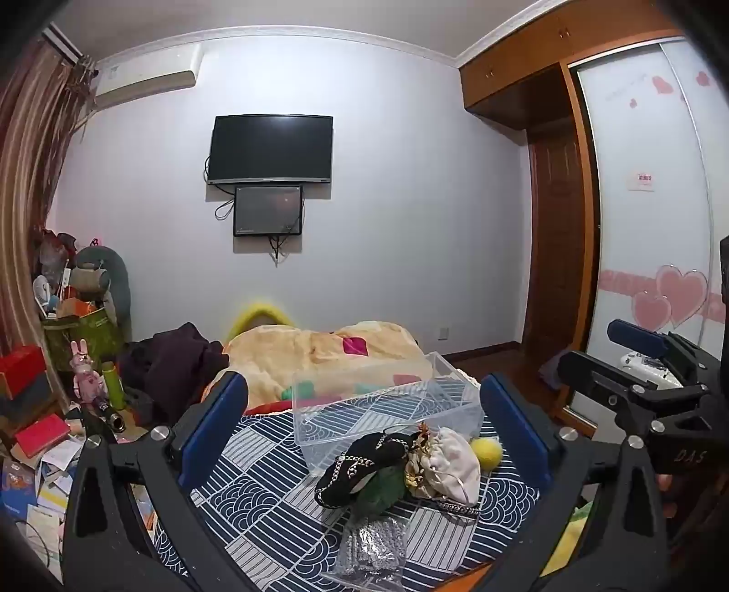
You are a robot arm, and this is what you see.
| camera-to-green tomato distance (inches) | No green tomato in this image. |
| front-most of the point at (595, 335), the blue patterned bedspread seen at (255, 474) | blue patterned bedspread seen at (255, 474) |
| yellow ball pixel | (486, 452) |
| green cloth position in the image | (385, 490) |
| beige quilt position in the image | (328, 351) |
